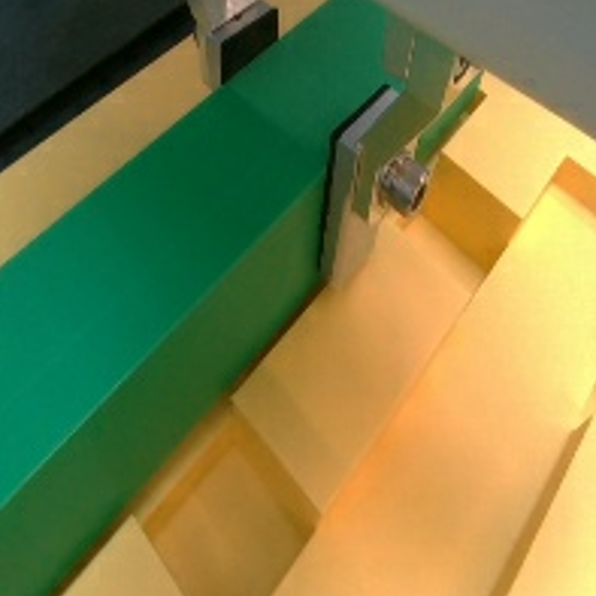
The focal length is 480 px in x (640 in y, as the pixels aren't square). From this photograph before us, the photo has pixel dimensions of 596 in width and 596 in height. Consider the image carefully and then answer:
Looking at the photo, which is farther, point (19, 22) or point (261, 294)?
point (19, 22)

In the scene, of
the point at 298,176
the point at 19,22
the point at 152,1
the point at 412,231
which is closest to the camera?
the point at 298,176

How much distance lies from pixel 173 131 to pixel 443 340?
8.7 cm

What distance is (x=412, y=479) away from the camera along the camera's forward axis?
13.3 centimetres

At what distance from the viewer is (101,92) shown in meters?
0.25

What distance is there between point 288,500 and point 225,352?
0.04 metres

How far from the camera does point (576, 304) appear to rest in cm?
16.4

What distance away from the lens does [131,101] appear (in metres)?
0.17

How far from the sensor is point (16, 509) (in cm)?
7.9

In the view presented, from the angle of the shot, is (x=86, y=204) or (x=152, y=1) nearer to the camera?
(x=86, y=204)

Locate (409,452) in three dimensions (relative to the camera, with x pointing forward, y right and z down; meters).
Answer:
(0.136, 0.031, 0.033)

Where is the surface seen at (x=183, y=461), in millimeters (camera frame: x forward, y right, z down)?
(127, -31, 34)

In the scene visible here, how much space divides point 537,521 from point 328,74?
10.4cm

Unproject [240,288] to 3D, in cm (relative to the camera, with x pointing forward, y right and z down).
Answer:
(10.7, -1.3, -0.2)

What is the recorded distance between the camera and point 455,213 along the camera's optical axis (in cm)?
18.0

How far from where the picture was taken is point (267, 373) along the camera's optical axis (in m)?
0.13

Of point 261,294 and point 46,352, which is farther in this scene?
point 261,294

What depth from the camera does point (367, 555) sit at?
123 millimetres

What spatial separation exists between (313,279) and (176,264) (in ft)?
0.17

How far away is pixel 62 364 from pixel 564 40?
8.8 cm

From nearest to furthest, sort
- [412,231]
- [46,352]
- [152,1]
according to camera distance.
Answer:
[46,352]
[412,231]
[152,1]

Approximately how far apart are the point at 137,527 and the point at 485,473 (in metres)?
0.09

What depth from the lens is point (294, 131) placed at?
12.0cm
